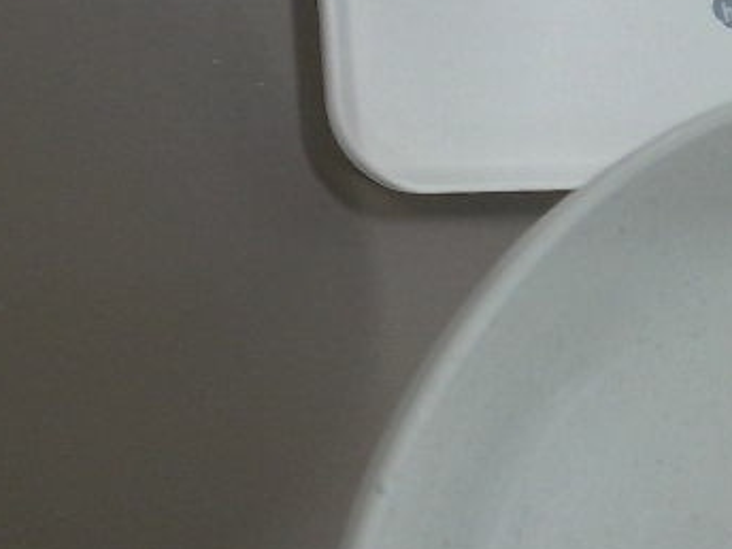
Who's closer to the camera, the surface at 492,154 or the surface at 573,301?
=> The surface at 573,301
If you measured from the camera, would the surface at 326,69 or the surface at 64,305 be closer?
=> The surface at 64,305
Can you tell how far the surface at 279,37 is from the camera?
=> 13.0 inches
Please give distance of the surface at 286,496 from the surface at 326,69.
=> 5.6 inches
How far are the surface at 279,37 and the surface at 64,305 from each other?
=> 4.6 inches
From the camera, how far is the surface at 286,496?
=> 12.1 inches
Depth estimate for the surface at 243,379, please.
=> 12.1 inches
